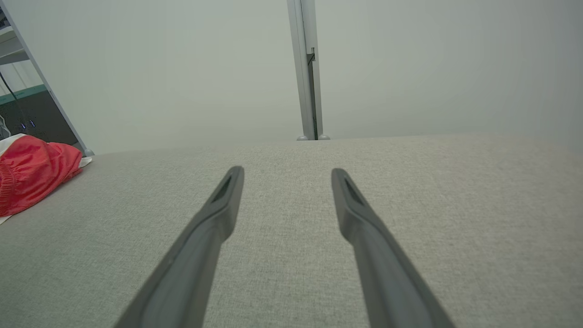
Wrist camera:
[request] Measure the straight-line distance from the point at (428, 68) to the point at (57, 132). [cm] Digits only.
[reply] 243.4
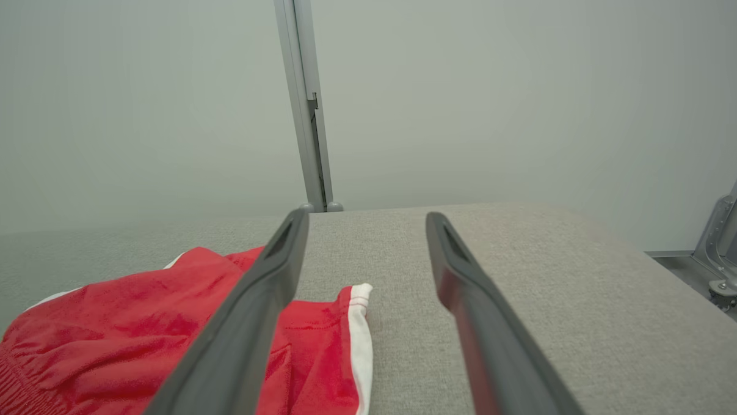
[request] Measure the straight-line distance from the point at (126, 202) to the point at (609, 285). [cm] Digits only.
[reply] 96.5
